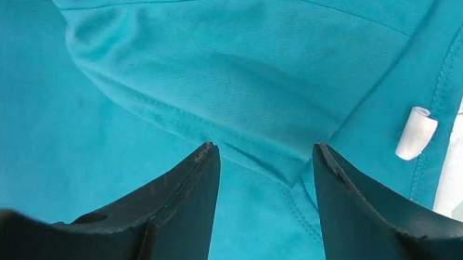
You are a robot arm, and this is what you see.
To reach the small white tag seen at column 420, row 126, the teal fabric seen at column 265, row 18 would have to move horizontally in the image, toward the right.
The answer for where the teal fabric seen at column 265, row 18 is vertically in the image relative to the small white tag seen at column 420, row 126 is up.
